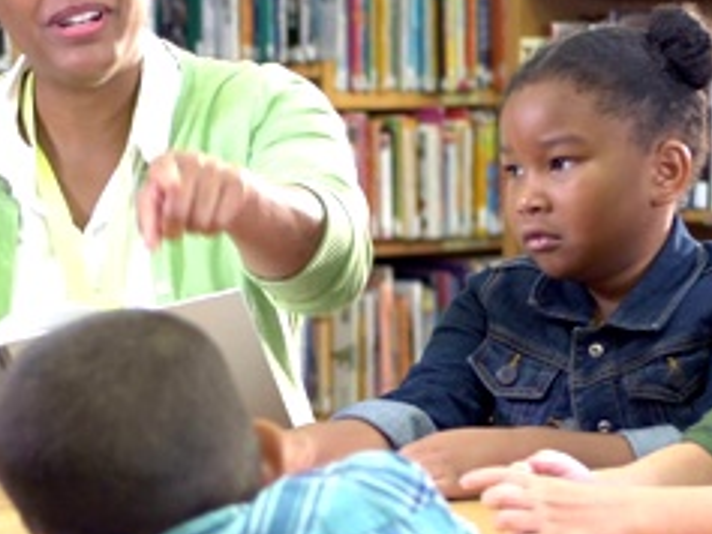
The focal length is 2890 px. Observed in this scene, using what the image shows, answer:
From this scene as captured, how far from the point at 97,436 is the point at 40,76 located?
139 centimetres

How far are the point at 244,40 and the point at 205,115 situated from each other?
3083mm

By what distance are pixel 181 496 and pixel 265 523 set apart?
55 mm

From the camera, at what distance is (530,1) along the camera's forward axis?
186 inches

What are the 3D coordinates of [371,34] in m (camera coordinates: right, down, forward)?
(0.03, -0.52, 6.42)

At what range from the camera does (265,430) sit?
69.8 inches

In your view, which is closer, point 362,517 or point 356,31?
point 362,517

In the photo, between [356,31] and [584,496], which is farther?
[356,31]

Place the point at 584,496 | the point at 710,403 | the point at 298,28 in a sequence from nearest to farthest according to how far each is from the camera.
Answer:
1. the point at 584,496
2. the point at 710,403
3. the point at 298,28

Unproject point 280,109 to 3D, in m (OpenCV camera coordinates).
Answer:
(-0.08, -0.16, 2.99)

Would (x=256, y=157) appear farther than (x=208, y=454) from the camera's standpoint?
Yes

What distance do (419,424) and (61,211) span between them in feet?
1.66

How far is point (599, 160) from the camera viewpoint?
9.43ft

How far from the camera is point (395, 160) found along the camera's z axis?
6469 millimetres

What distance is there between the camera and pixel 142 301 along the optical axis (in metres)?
2.91

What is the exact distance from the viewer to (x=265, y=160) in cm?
290

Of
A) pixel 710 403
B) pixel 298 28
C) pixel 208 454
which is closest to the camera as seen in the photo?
pixel 208 454

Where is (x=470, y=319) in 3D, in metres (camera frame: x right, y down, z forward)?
(0.11, 0.05, 2.90)

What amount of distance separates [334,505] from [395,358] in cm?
481

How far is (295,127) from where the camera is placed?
2.96 meters

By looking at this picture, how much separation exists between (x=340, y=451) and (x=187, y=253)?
45 centimetres

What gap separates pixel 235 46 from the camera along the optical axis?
238 inches

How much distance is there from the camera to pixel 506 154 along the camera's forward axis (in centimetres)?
297
